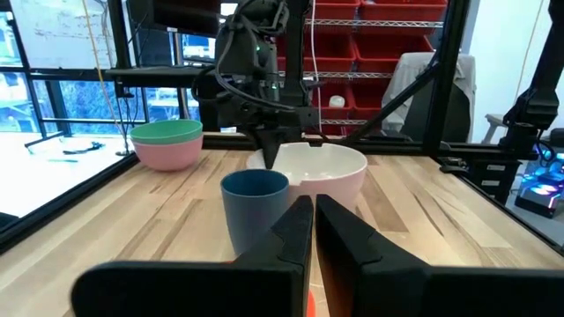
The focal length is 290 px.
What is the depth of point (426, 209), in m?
0.487
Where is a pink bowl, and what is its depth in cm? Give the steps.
Position in the image: (165, 158)
Edges: (139, 157), (200, 152)
Span in pixels = sqrt((200 - 139)**2 + (157 - 152)**2) = 61 px
Physical span ~ 12.5 cm
Depth = focal length * physical span / span in pixels = 290 * 12.5 / 61 = 59.4 cm
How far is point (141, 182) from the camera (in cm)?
56.3
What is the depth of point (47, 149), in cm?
313.8
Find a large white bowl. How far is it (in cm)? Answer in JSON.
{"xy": [323, 170], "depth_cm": 57.3}
